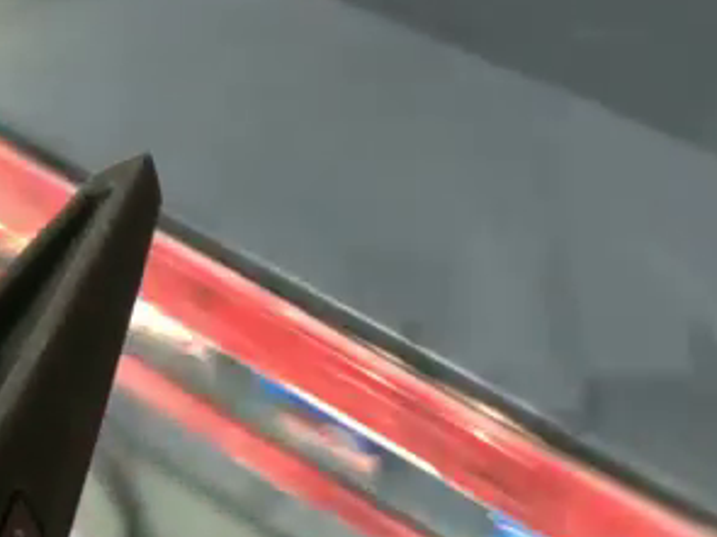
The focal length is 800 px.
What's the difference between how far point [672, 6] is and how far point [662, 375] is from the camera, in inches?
Depth-wise, point [672, 6] exceeds point [662, 375] by 2.7 in.
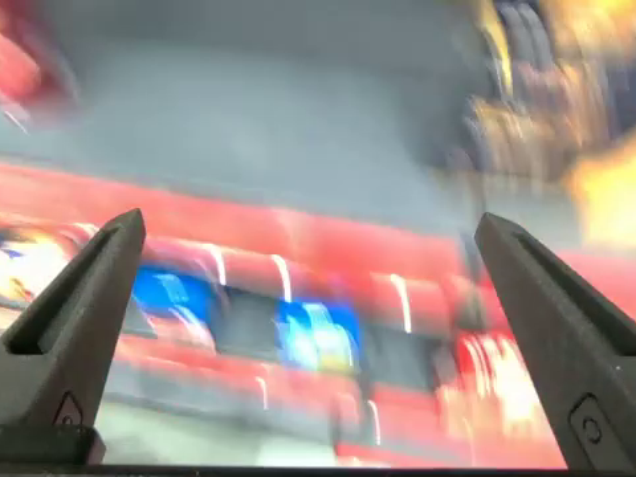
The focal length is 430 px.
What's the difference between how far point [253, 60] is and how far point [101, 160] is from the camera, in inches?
Depth-wise, point [253, 60] exceeds point [101, 160] by 2.3 in.
